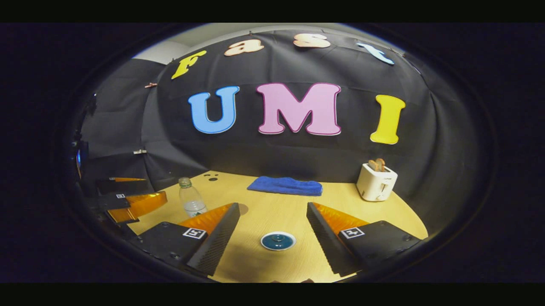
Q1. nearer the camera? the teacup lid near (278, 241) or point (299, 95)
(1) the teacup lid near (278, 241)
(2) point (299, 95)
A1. 1

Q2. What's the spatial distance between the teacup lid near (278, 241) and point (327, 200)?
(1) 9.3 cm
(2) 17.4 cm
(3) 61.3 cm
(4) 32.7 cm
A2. 4

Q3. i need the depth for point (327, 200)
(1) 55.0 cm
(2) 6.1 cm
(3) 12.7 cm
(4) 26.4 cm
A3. 1

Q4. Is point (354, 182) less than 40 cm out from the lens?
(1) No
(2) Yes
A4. 1

